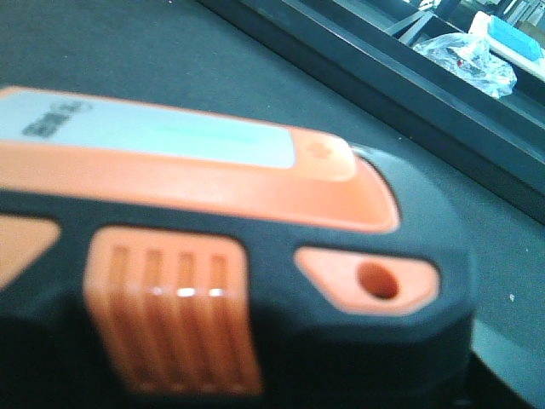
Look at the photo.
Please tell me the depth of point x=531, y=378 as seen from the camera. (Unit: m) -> 0.069
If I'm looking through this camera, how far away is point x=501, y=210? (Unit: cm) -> 59.0
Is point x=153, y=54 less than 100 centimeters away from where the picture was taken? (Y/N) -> Y.
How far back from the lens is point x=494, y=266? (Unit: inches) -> 20.2
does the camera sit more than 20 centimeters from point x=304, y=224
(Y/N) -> N.
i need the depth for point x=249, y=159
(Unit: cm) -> 7.9
